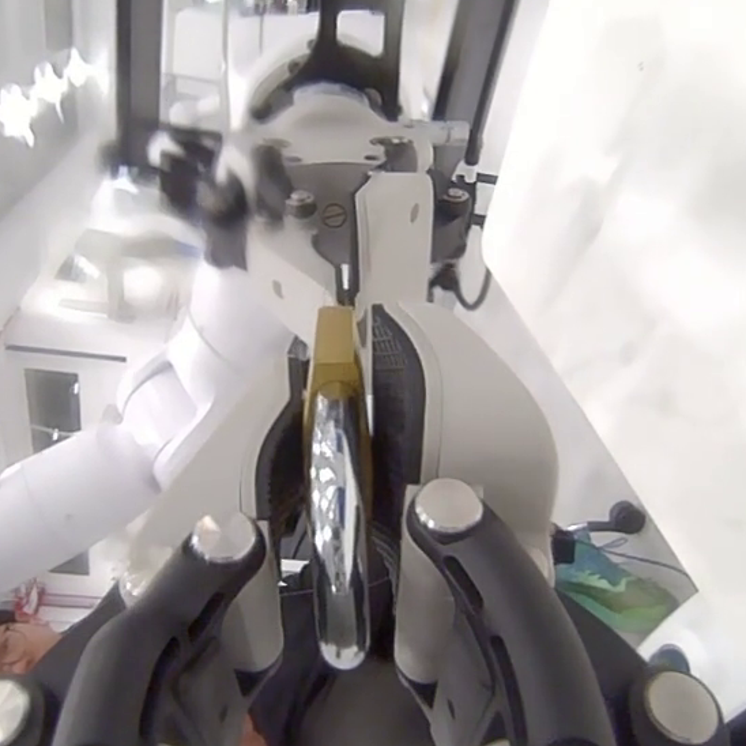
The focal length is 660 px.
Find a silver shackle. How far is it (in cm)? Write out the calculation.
Location: (334, 509)
Edge pixels: (336, 395), (340, 668)
Size in pixels = √((340 − 336)² + (668 − 395)²) = 273 px
Actual size ≈ 4.4 cm
Distance = focal length × actual size ÷ size in pixels = 660 × 4.4 ÷ 273 = 10.6 cm
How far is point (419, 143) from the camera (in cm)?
22.5
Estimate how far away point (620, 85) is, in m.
0.390
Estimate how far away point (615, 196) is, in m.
0.385
